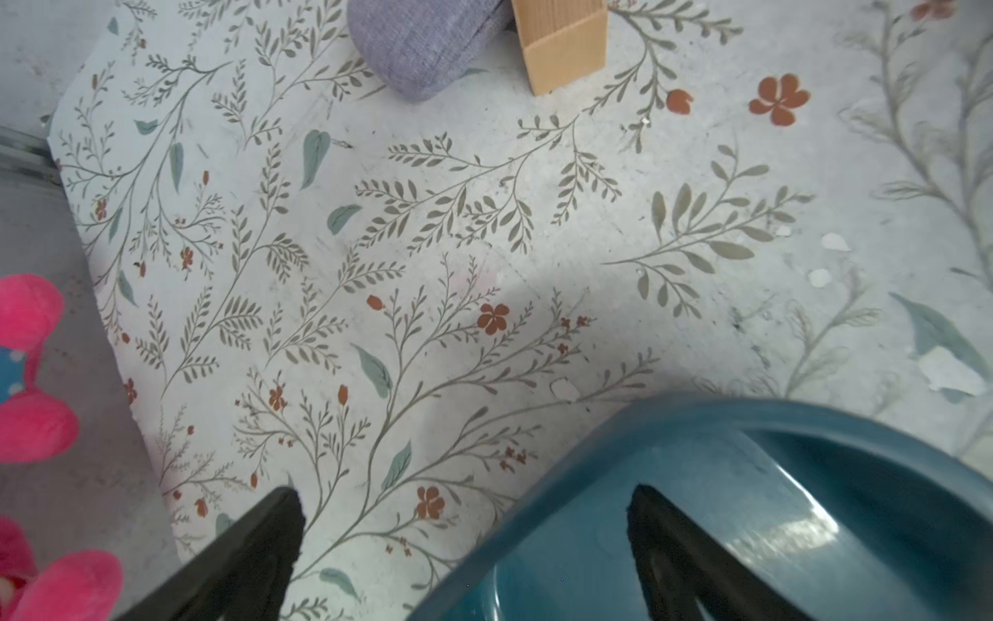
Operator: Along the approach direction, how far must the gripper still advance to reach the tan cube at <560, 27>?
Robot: roughly 7.9 centimetres
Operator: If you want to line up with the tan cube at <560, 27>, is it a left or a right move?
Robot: right
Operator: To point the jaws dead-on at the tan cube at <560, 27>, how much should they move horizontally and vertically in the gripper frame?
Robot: right by 2.9 centimetres, up by 11.4 centimetres
